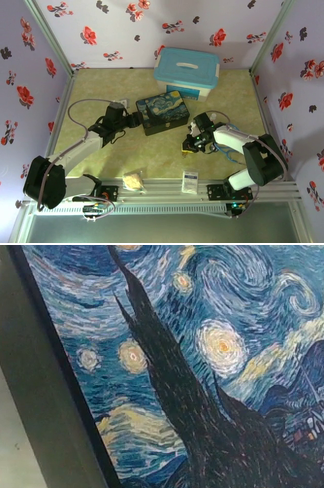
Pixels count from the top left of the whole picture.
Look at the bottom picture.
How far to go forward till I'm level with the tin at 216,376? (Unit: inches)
3.6 inches.
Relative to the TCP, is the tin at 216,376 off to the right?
Yes.
